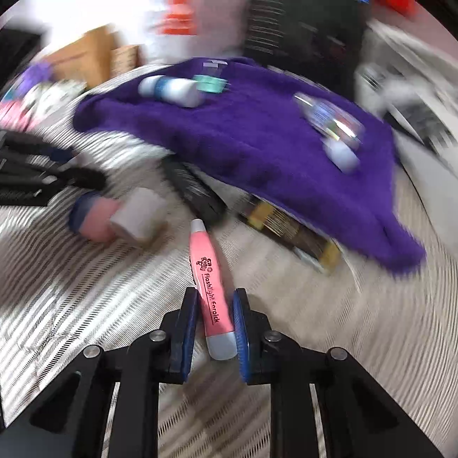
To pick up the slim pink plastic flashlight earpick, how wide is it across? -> 0.5 in
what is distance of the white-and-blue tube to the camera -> 8.3 in
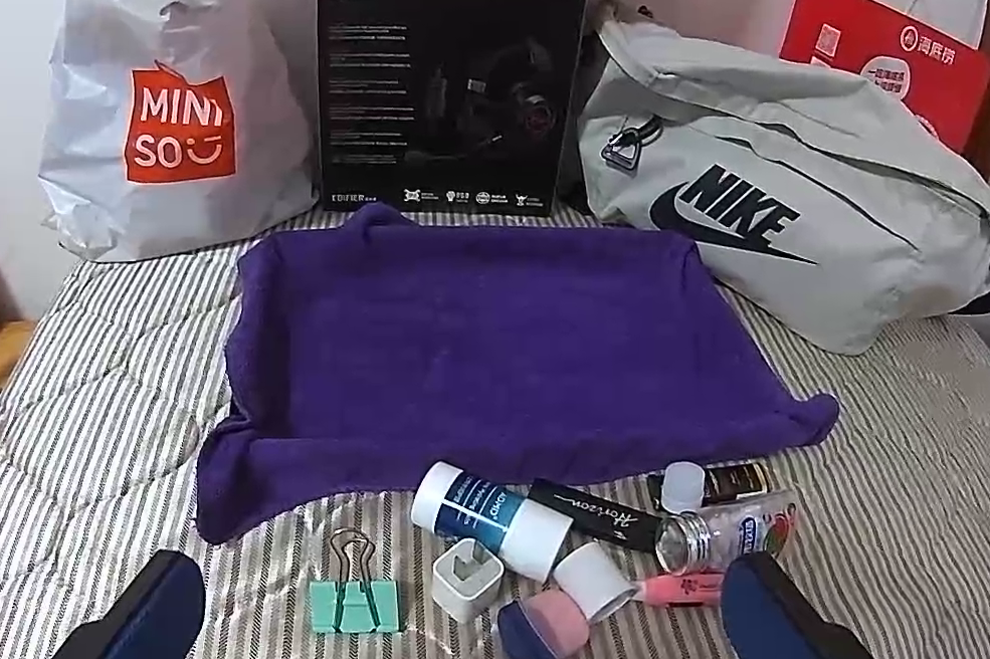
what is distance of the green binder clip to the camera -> 10.7 in
